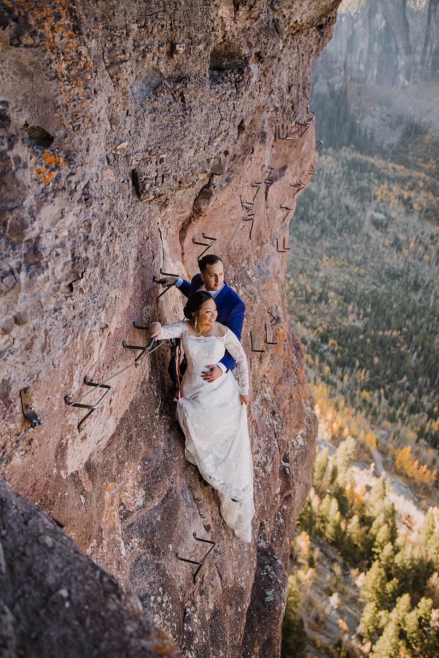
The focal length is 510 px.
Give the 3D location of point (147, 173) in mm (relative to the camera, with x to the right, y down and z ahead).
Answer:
(-695, -1504, 4915)

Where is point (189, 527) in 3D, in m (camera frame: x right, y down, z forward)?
(-0.33, 2.12, 5.40)

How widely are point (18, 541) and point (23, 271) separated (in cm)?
163

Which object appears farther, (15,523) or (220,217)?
(220,217)

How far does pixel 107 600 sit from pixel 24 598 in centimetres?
41

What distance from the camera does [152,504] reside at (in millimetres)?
4967

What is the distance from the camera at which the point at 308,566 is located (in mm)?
22444

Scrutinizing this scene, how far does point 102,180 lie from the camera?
4100 millimetres

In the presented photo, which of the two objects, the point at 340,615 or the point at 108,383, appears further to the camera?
the point at 340,615

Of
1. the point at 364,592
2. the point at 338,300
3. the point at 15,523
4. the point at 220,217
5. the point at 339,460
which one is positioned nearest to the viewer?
the point at 15,523

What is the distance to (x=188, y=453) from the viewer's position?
5.49 meters

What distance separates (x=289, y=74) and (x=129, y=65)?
544 cm

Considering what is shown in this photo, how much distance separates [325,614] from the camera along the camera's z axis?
20886 mm

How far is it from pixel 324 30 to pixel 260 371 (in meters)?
6.32

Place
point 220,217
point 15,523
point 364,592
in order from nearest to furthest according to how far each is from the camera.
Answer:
1. point 15,523
2. point 220,217
3. point 364,592

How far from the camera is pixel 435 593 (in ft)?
69.4

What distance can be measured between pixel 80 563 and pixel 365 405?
3946cm

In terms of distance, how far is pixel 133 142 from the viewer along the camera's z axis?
4.70 meters

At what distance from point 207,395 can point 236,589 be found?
2.83m

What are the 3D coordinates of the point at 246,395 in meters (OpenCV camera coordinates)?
(0.29, 0.71, 5.46)

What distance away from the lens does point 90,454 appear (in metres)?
4.34

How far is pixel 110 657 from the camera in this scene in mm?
2334

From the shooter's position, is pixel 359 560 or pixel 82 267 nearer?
pixel 82 267
